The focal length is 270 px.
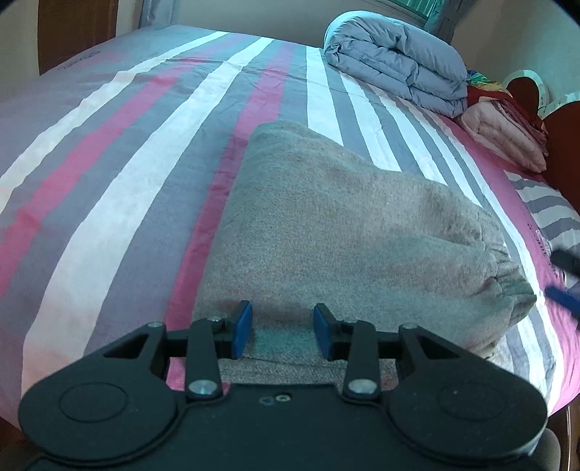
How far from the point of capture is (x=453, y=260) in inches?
7.37

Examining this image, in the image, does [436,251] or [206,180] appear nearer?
[436,251]

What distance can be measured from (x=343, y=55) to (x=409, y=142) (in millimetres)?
435

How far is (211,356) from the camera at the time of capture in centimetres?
7.3

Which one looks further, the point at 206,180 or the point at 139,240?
the point at 206,180

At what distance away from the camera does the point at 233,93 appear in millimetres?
393

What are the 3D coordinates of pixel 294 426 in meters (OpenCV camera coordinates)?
(0.002, 0.038, 0.049)

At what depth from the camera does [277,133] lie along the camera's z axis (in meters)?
0.233

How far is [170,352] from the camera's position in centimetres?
8.8

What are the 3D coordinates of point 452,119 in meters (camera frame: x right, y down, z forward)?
(0.609, -0.456, 0.755)

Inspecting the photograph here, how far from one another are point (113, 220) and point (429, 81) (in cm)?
92.6

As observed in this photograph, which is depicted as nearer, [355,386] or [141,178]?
[355,386]

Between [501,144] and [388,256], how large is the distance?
98.4 centimetres

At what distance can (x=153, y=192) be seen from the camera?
8.78 inches

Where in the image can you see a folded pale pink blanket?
[504, 134]

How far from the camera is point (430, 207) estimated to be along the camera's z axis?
22.8 centimetres

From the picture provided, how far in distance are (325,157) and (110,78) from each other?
47.8 cm

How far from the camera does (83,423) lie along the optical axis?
3.9 centimetres

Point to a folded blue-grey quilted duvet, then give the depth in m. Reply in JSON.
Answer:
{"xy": [395, 62], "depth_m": 0.645}
